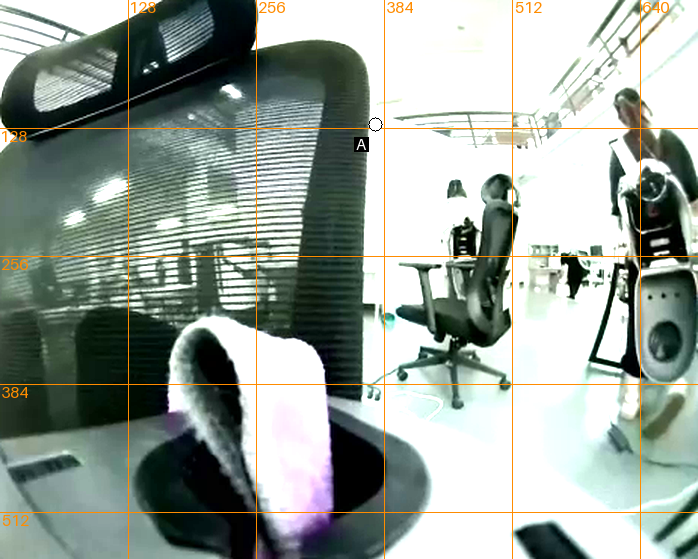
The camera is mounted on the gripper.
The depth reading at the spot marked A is 2.8 m.
